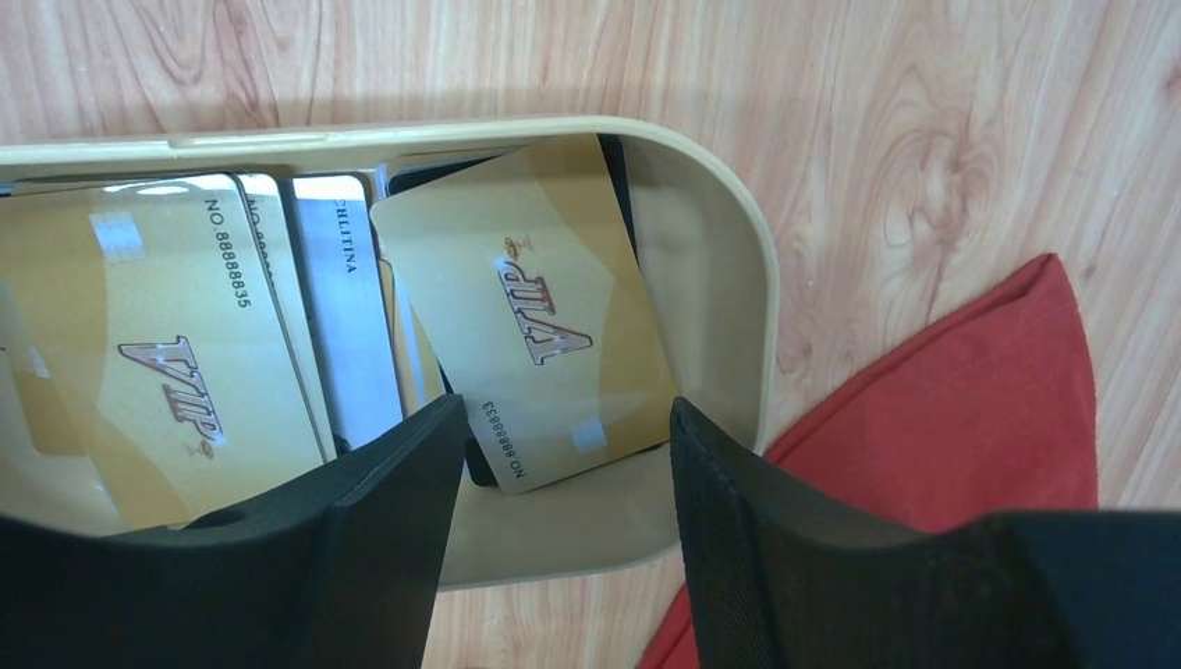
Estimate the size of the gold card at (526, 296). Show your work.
Real size ≈ 8.2 cm
Edges: (480, 165), (588, 468)
Apparent size = √((588 - 480)² + (468 - 165)²) = 322 px
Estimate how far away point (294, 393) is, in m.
0.151
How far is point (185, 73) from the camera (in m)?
0.132
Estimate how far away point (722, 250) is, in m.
0.146
